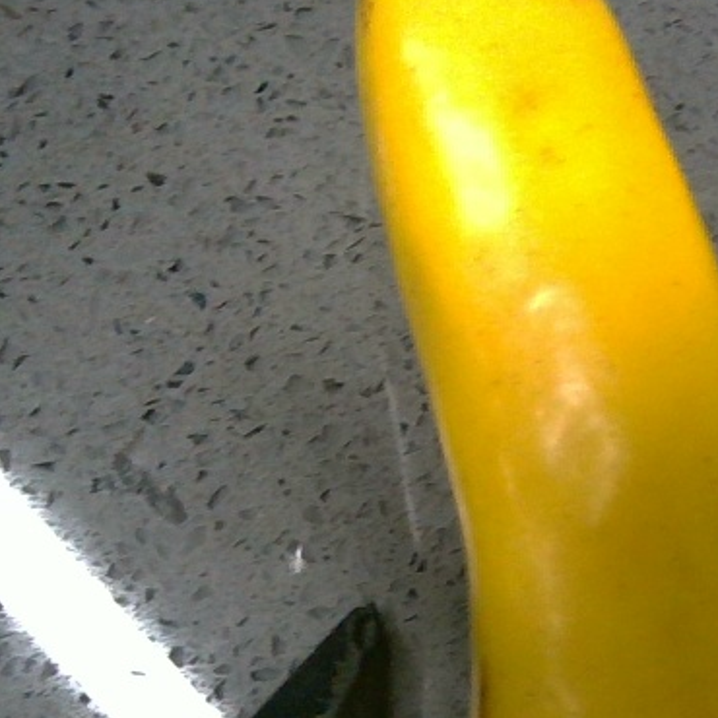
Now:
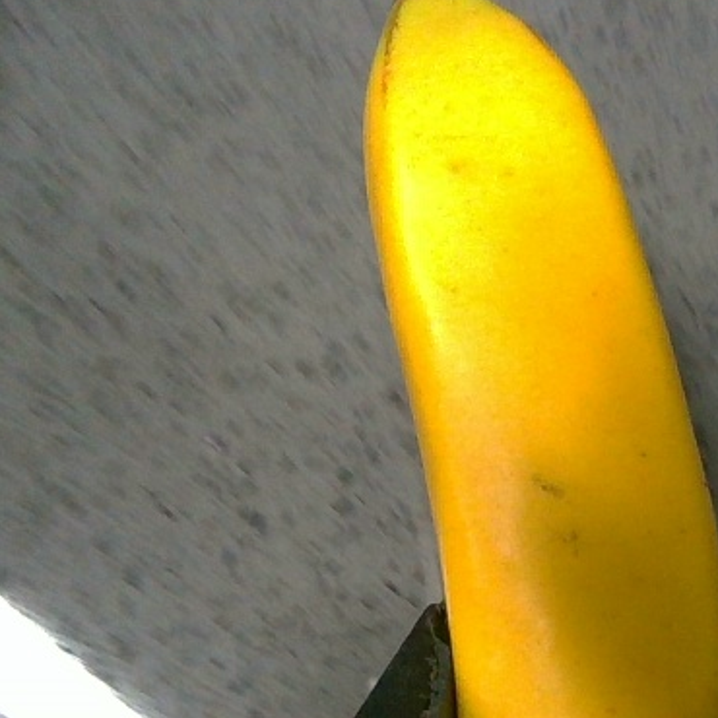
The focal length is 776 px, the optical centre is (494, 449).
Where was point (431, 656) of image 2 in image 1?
on the gripper
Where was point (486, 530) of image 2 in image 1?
moved
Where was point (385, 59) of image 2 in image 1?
moved
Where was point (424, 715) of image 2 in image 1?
on the gripper
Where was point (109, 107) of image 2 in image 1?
out of view
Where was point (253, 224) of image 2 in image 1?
out of view
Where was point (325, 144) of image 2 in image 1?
out of view
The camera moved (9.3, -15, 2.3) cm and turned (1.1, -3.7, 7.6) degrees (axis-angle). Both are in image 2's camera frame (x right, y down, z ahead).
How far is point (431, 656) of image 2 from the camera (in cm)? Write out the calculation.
Same point in image 1: it moves with the camera, so can't triangulate
Estimated depth ~ 8.5 cm
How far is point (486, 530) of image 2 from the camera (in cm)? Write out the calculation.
Same point in image 1: it moved, so can't triangulate
Estimated depth ~ 8.0 cm
